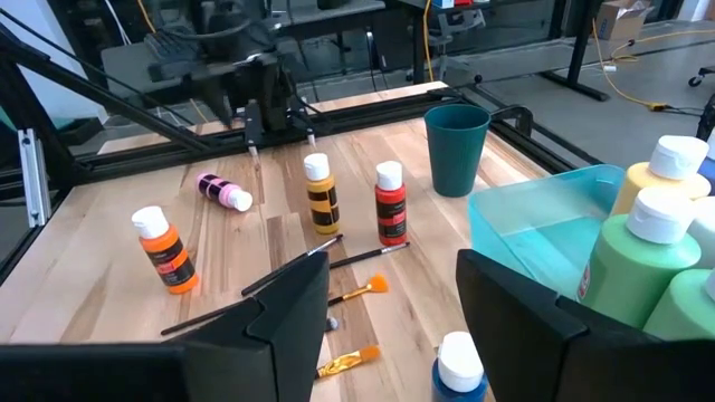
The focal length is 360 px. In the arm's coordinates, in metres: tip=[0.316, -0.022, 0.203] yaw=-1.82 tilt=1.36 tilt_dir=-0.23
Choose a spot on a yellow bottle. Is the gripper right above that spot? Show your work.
Yellow bottle: at (322, 192)
Going straight down, the gripper lands: below the picture
Offset right in the picture ~ -0.077 m
Offset up in the picture ~ 0.278 m
Picture right, in the arm's axes = (cos(yaw), sin(yaw)) = (cos(-1.82), sin(-1.82)) = (-0.247, -0.969)
Picture up, in the arm's axes = (-sin(yaw), cos(yaw)) = (0.969, -0.247)
Move = offset right * picture right + offset up * picture up = -0.077 * (-0.247, -0.969) + 0.278 * (0.969, -0.247) = (0.288, 0.006) m
Target = tip + move = (0.316, -0.022) + (0.288, 0.006) = (0.604, -0.016) m
Length of the move = sqrt(0.288**2 + 0.006**2) = 0.288 m
Lined up (within 0.02 m)? 0.288 >= 0.02, so no
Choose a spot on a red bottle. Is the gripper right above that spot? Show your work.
Red bottle: at (390, 201)
Going straight down, the gripper lands: below the picture
Offset right in the picture ~ 0.000 m
Offset up in the picture ~ 0.247 m
Picture right, in the arm's axes = (cos(yaw), sin(yaw)) = (cos(-1.82), sin(-1.82)) = (-0.247, -0.969)
Picture up, in the arm's axes = (-sin(yaw), cos(yaw)) = (0.969, -0.247)
Move = offset right * picture right + offset up * picture up = 0.000 * (-0.247, -0.969) + 0.247 * (0.969, -0.247) = (0.239, -0.061) m
Target = tip + move = (0.316, -0.022) + (0.239, -0.061) = (0.555, -0.083) m
Length of the move = sqrt(0.239**2 + (-0.061)**2) = 0.247 m
Lined up (within 0.02 m)? 0.247 >= 0.02, so no
